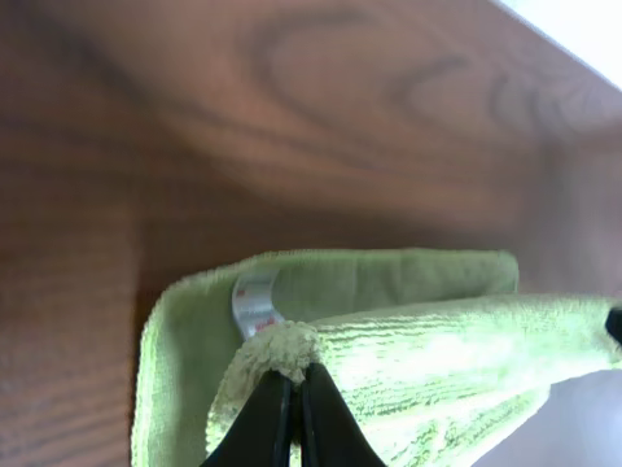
the surface at <477, 44> range from camera (cm): 33.9
depth reading for the small white tag seen at <253, 301> (cm): 17.2
the surface at <220, 376> distance from viewpoint (cm): 16.0
the surface at <325, 411> vs the surface at <66, 157> closest: surface at <325, 411>
the surface at <411, 192> depth estimate (cm): 26.0
the surface at <106, 182> distance from lens (cm): 13.6
